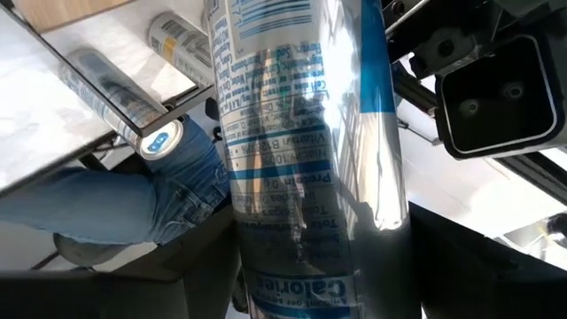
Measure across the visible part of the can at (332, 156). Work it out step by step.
Physical size ≈ 5.1 cm
Edges: (227, 169), (400, 148)
Size in the image = √((400 − 227)² + (169 − 148)²) = 174 px
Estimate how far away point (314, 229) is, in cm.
7.5
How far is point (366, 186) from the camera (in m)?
0.076
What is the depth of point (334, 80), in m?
0.074
